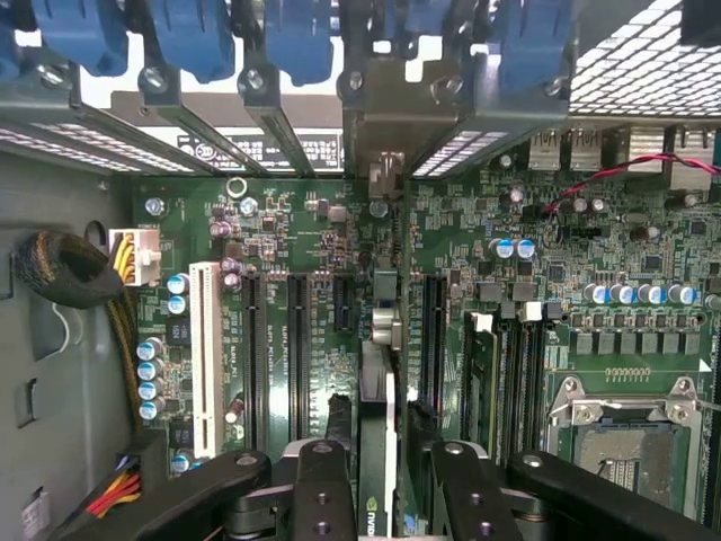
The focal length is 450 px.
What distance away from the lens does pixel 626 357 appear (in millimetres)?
209

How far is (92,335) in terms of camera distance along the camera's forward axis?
0.18m

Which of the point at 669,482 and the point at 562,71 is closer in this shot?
the point at 562,71

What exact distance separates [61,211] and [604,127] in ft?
0.68

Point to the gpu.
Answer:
(379,383)

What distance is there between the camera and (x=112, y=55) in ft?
0.26

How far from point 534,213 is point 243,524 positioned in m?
0.17

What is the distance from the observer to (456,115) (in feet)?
0.33

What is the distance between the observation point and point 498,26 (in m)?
0.08

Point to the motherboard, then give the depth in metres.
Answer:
[564,282], 0.206 metres

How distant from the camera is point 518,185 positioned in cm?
19.9

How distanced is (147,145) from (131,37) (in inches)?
2.13

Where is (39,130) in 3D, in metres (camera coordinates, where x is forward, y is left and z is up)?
(0.109, 0.080, 0.036)

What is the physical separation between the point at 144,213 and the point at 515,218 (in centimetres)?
16.7

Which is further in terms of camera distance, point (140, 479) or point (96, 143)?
point (140, 479)

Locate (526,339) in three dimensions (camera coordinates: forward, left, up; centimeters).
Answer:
(20.4, -7.7, -3.0)

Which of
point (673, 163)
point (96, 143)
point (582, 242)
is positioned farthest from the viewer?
point (582, 242)

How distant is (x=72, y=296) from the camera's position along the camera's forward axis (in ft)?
0.47

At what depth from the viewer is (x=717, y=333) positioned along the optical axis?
211mm
